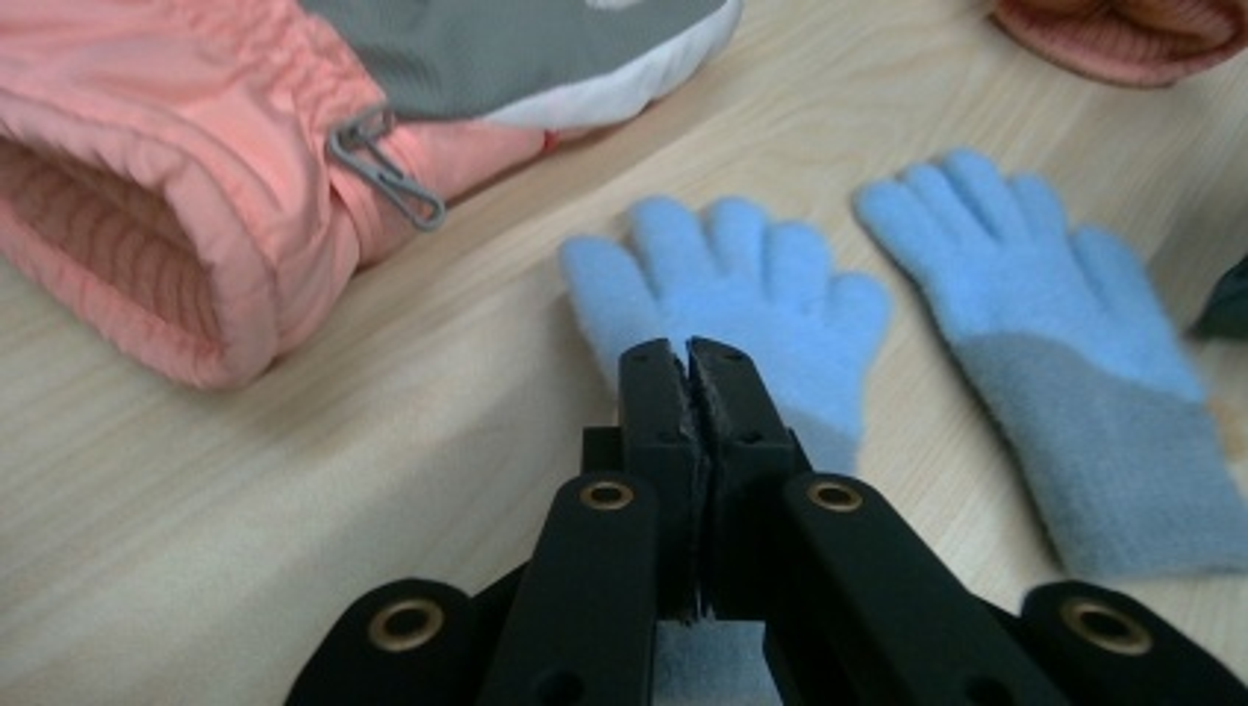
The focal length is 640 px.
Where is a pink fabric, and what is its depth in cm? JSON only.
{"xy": [189, 225], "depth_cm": 9.8}
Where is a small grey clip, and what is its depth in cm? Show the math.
Location: (357, 133)
Opposite edges: (354, 119), (412, 221)
Size in the image = sqrt((412 - 354)^2 + (221 - 119)^2) = 117 px
Real size: about 2.3 cm
Depth = focal length * real size / size in the image = 640 * 2.3 / 117 = 12.6 cm
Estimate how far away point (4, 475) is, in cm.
12.3
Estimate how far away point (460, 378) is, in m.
0.149
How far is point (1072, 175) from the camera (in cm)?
23.0
